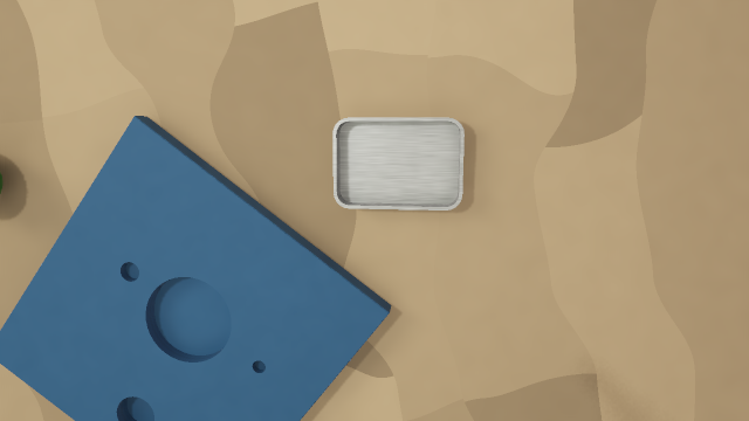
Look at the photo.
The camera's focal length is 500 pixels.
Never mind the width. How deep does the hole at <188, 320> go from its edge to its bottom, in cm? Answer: 0.9 cm.
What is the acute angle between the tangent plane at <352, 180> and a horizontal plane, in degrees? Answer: 0°.
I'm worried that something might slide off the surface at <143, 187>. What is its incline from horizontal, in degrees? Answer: 0°.
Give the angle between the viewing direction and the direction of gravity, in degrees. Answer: 11°.
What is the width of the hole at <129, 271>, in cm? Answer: 1.2 cm.
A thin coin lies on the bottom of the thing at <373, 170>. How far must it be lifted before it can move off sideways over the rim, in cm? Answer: 1.0 cm.
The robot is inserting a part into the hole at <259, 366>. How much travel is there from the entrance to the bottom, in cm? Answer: 0.4 cm.
